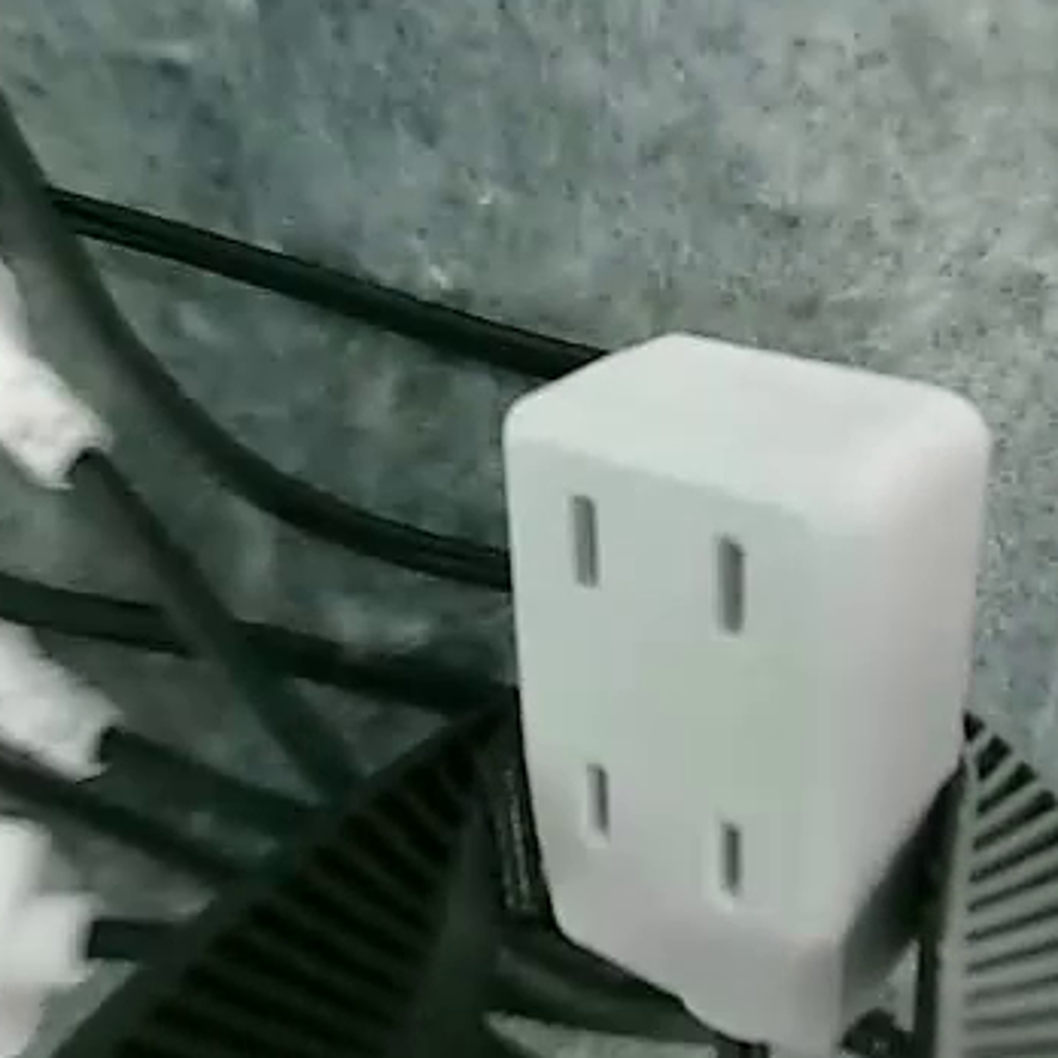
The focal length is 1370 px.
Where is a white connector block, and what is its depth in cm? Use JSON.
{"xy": [746, 527], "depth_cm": 10.2}
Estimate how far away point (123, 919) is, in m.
0.184
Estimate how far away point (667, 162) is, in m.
0.152
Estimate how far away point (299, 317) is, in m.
0.163
